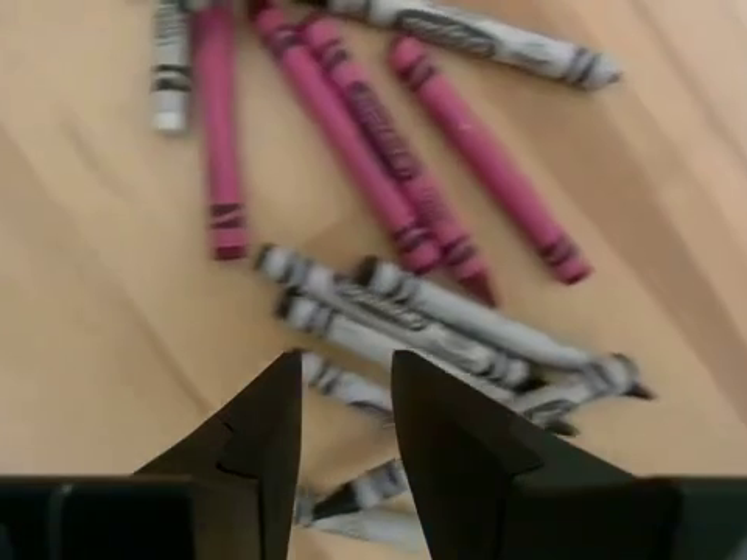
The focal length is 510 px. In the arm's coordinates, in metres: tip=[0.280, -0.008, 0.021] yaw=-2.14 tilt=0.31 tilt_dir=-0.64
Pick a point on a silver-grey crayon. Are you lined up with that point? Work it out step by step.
Silver-grey crayon: pixel (285, 266)
Where the gripper would land: (342, 349)
Gap right in the image ≈ -0.015 m
Gap up in the image ≈ 0.021 m
Image right, in the arm's axes = (cos(yaw), sin(yaw)) = (cos(-2.14), sin(-2.14)) = (-0.539, -0.842)
Image up, in the arm's axes = (-sin(yaw), cos(yaw)) = (0.842, -0.539)
Move = gap right · image right + gap up · image up = -0.015 · (-0.539, -0.842) + 0.021 · (0.842, -0.539) = (0.026, 0.001) m
Goal = tip + move = (0.280, -0.008) + (0.026, 0.001) = (0.306, -0.007) m
Distance to move = √(0.026² + 0.001²) = 0.026 m
Lined up (within 0.02 m)? 0.026 ≥ 0.02, so no
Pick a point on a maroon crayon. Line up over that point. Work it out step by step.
Maroon crayon: pixel (319, 31)
Where the gripper would land: (342, 349)
Gap right in the image ≈ -0.007 m
Gap up in the image ≈ 0.081 m
Image right, in the arm's axes = (cos(yaw), sin(yaw)) = (cos(-2.14), sin(-2.14)) = (-0.539, -0.842)
Image up, in the arm's axes = (-sin(yaw), cos(yaw)) = (0.842, -0.539)
Move = gap right · image right + gap up · image up = -0.007 · (-0.539, -0.842) + 0.081 · (0.842, -0.539) = (0.072, -0.038) m
Goal = tip + move = (0.280, -0.008) + (0.072, -0.038) = (0.352, -0.046) m
Distance to move = √(0.072² + (-0.038)²) = 0.081 m
Lined up before moving (within 0.02 m)? 0.081 ≥ 0.02, so no
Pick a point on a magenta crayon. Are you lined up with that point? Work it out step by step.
Magenta crayon: pixel (489, 162)
Where the gripper would land: (342, 349)
Gap right in the image ≈ 0.039 m
Gap up in the image ≈ 0.049 m
Image right, in the arm's axes = (cos(yaw), sin(yaw)) = (cos(-2.14), sin(-2.14)) = (-0.539, -0.842)
Image up, in the arm's axes = (-sin(yaw), cos(yaw)) = (0.842, -0.539)
Move = gap right · image right + gap up · image up = 0.039 · (-0.539, -0.842) + 0.049 · (0.842, -0.539) = (0.020, -0.059) m
Goal = tip + move = (0.280, -0.008) + (0.020, -0.059) = (0.300, -0.067) m
Distance to move = √(0.020² + (-0.059)²) = 0.062 m
Lined up (within 0.02 m)? 0.062 ≥ 0.02, so no
